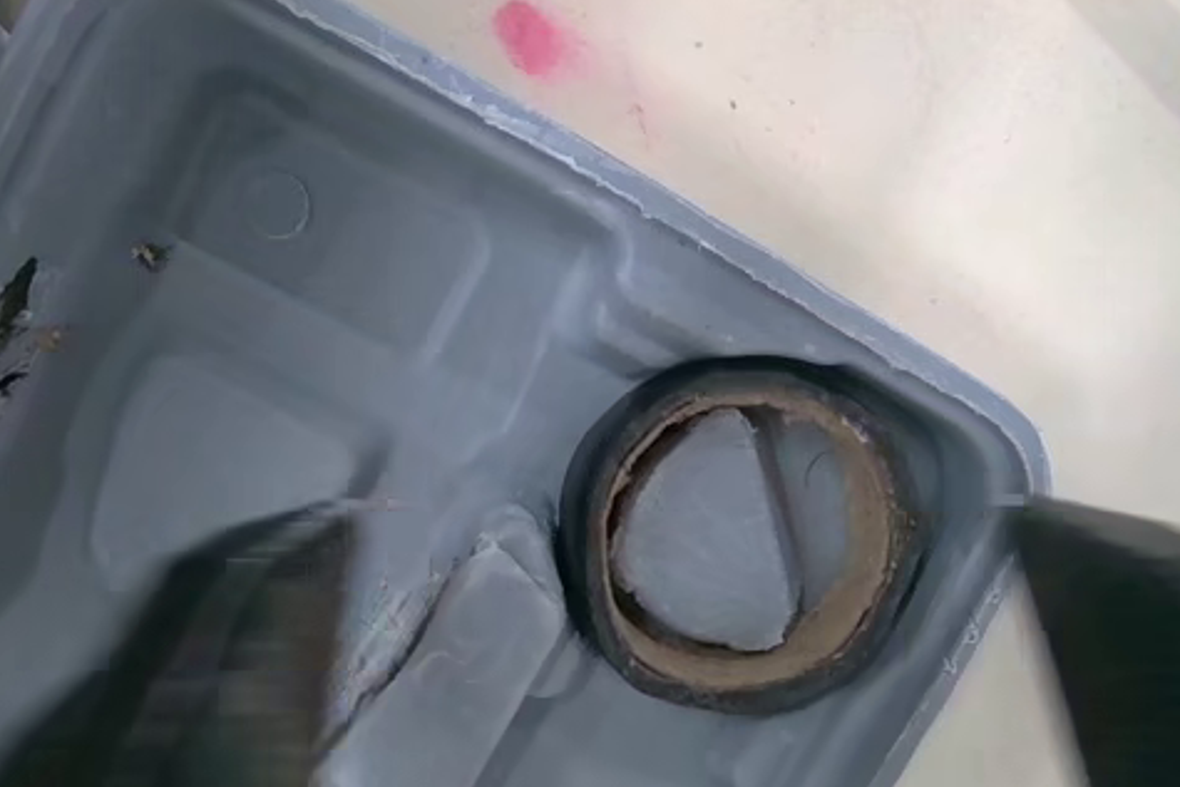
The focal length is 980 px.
- How wide does the hand have to open to take the black tape roll located at (843, 631) in inches?
= 1.7
